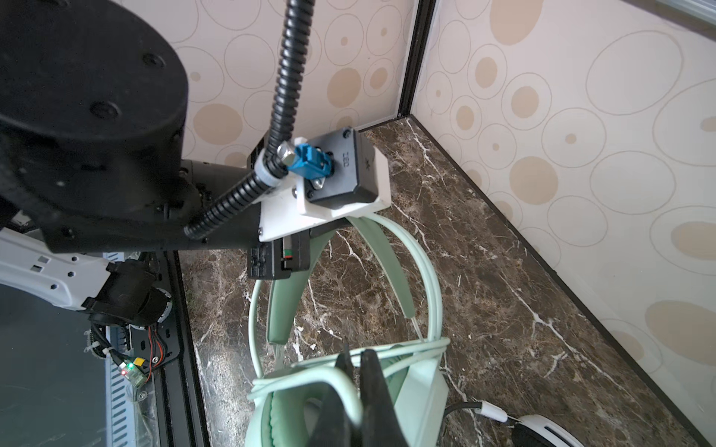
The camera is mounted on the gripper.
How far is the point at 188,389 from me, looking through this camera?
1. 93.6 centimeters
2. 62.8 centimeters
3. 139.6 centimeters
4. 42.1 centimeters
4
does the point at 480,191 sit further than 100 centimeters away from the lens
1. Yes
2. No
2
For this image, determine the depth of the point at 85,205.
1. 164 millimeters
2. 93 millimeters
2
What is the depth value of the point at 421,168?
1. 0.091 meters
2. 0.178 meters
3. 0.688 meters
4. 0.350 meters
3
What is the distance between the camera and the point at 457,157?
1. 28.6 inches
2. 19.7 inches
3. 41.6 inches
1
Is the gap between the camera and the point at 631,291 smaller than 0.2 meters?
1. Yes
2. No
2
